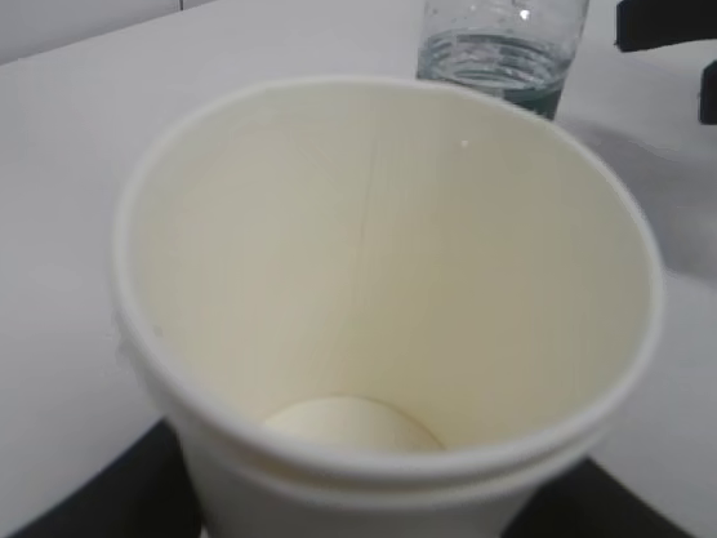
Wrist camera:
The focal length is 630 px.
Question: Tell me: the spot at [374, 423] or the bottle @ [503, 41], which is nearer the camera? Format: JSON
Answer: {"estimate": "spot at [374, 423]"}

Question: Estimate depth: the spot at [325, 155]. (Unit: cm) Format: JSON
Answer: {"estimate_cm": 11.9}

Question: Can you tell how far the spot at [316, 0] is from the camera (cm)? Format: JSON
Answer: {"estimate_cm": 55.5}

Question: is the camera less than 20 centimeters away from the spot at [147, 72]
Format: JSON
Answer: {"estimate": false}

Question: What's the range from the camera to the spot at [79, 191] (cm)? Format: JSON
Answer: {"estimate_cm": 30.4}

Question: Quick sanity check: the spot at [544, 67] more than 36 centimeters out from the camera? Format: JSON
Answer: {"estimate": false}

